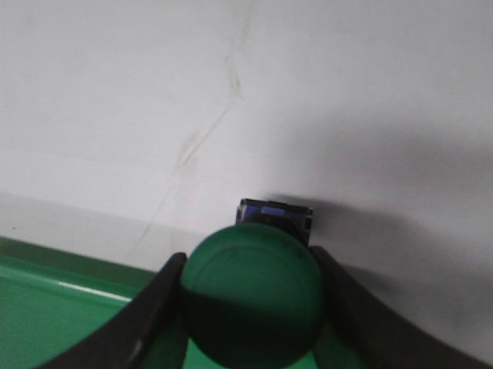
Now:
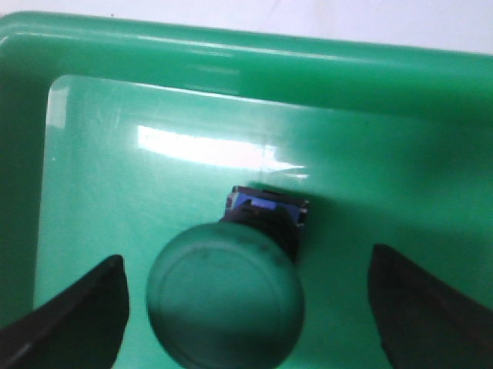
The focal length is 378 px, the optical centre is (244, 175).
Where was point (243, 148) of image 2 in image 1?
hidden
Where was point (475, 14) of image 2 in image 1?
hidden
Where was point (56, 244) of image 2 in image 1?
out of view
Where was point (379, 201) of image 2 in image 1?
out of view
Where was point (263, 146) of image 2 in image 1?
hidden
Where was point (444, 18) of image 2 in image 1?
hidden
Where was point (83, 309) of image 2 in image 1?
on the gripper
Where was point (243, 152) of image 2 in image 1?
hidden
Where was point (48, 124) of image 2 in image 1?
out of view
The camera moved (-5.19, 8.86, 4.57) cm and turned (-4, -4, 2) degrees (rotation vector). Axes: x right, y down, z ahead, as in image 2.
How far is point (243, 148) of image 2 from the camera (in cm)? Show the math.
Same point in image 1: hidden, so can't triangulate
Depth ~ 16.6 cm
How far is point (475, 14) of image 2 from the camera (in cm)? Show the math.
Same point in image 1: hidden, so can't triangulate
Depth ~ 14.2 cm
